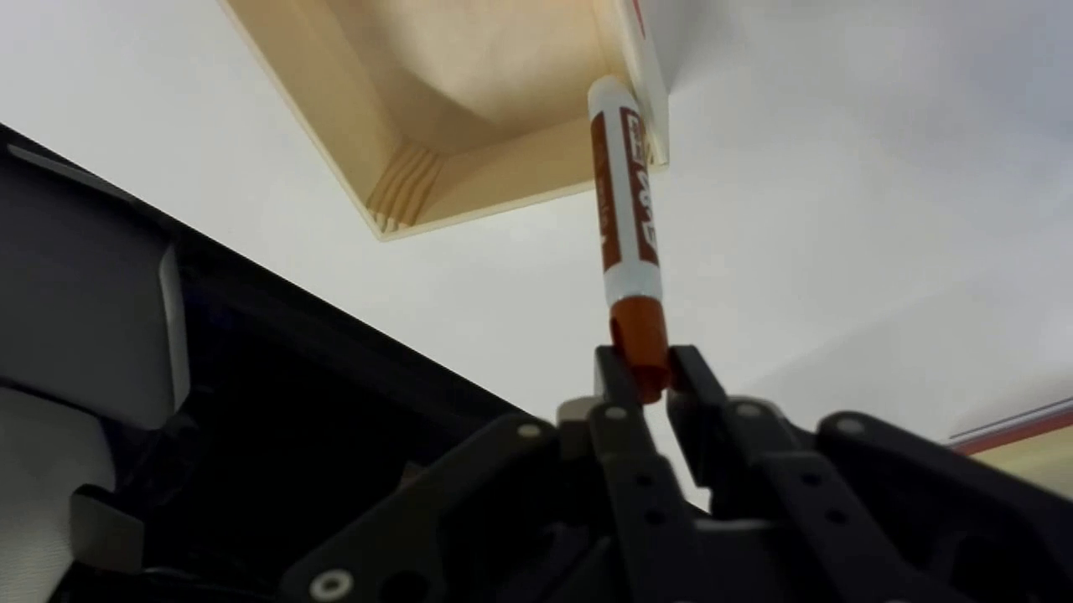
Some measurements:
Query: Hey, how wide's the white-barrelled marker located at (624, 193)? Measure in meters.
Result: about 0.016 meters
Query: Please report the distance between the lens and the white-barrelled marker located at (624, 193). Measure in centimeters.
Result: about 19.0 centimeters
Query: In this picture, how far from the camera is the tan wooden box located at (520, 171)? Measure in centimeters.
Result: about 26.7 centimeters
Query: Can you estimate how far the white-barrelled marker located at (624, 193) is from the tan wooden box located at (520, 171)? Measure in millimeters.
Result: about 88 millimeters
